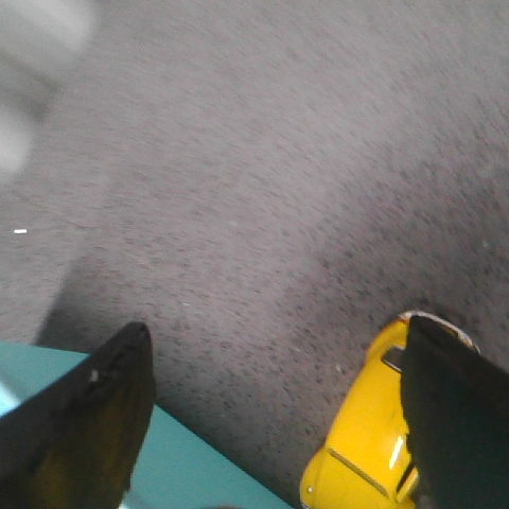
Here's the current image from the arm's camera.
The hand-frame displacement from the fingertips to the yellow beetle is 3.7 cm to the right, 8.8 cm down and 6.5 cm forward.
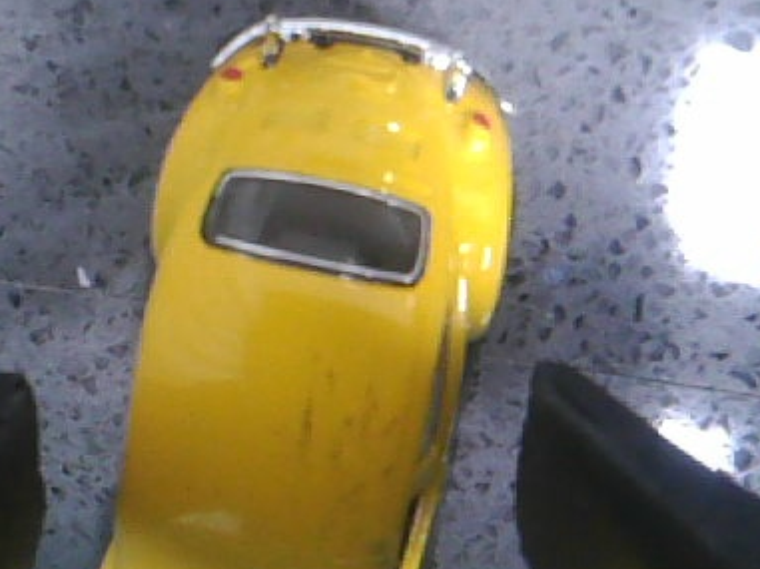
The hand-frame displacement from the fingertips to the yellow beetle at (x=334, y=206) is 0.7 cm to the right, 3.5 cm up and 0.1 cm forward.
